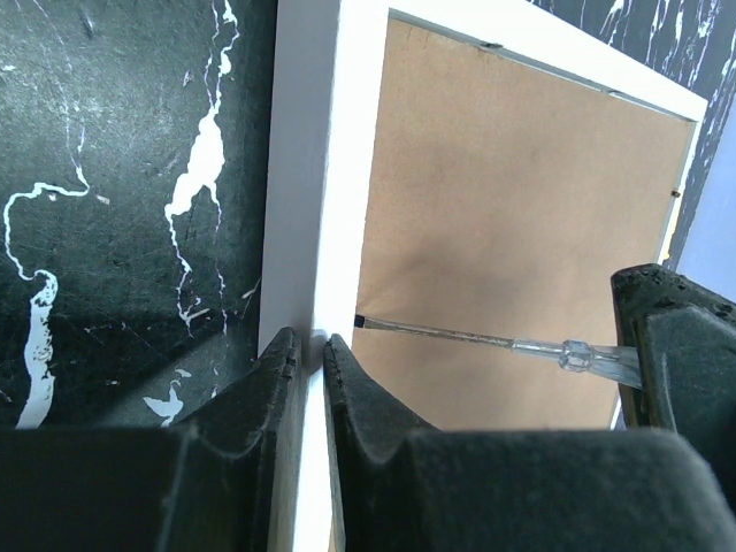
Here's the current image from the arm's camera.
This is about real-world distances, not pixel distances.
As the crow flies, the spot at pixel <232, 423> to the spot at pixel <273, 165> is 8.7 cm.
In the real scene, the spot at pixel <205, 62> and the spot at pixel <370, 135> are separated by 4.7 cm, point to point.
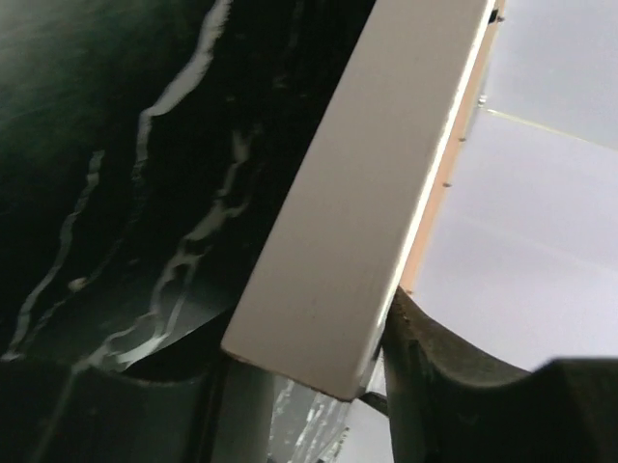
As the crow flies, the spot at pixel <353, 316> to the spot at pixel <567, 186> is 90.6 cm.
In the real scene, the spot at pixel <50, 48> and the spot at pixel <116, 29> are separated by 1.4 cm, point to point.
